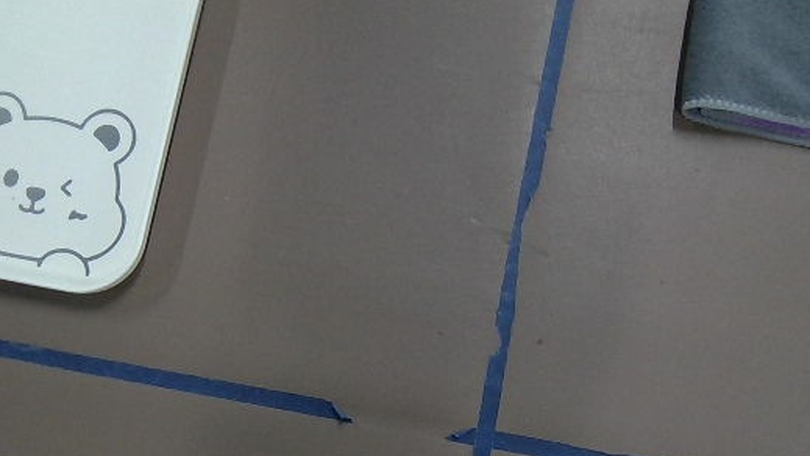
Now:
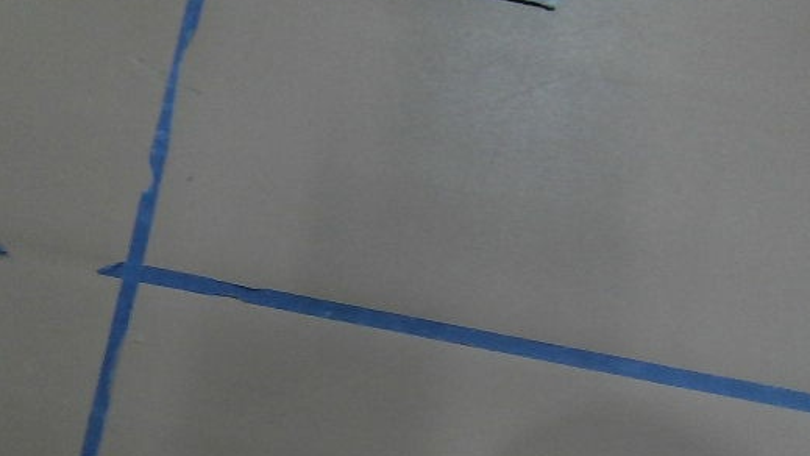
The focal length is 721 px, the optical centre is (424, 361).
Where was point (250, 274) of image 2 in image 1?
[609, 439]
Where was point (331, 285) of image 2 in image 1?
[696, 449]
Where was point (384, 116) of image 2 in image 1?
[740, 274]
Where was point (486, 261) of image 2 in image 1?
out of view
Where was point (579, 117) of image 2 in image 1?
out of view
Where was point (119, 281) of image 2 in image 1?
[471, 448]
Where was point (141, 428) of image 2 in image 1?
out of view
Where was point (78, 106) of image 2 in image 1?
[419, 269]
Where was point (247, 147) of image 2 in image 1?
[598, 308]
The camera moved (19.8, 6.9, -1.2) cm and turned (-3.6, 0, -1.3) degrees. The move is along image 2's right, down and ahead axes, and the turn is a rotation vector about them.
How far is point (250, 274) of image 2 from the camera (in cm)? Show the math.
Match in image 1: (609, 439)
Lens distortion: small
Without the rotation = (609, 439) rotated by (3.6, 0, 1.3) degrees = (607, 398)
Shift in x = 607 - 250 = 357 px
Pixels from centre = 607 - 424 = 183 px
Depth = (focal length * move right - pixels from centre * move ahead) / shift = (721 * 19.8 - 183 * (-1.2)) / 357 = (14275.8 - (-219.6)) / 357 = 14495.4 / 357 = 40.6 cm
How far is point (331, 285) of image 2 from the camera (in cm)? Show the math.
Match in image 1: (696, 449)
Lens distortion: small
Without the rotation = (696, 449) rotated by (3.6, 0, 1.3) degrees = (693, 409)
Shift in x = 693 - 331 = 362 px
Pixels from centre = 693 - 424 = 269 px
Depth = (focal length * move right - pixels from centre * move ahead) / shift = (721 * 19.8 - 269 * (-1.2)) / 362 = (14275.8 - (-322.8)) / 362 = 14598.6 / 362 = 40.3 cm
